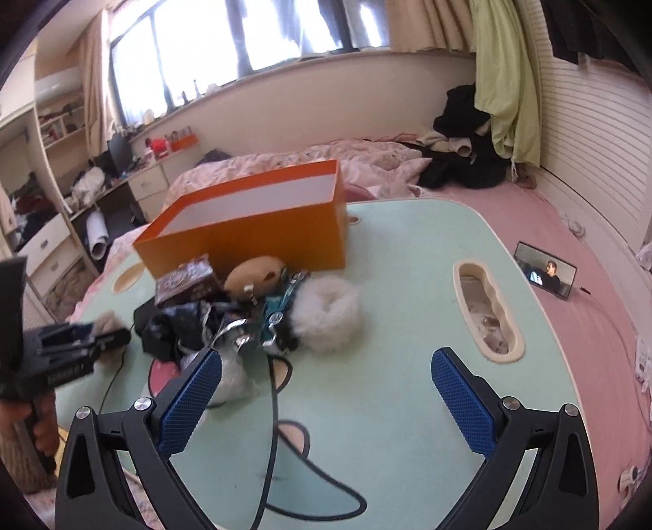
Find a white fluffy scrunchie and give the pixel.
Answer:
(326, 314)

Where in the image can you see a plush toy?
(257, 275)

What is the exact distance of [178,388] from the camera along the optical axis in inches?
2.80

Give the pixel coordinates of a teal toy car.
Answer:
(277, 310)

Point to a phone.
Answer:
[546,275]
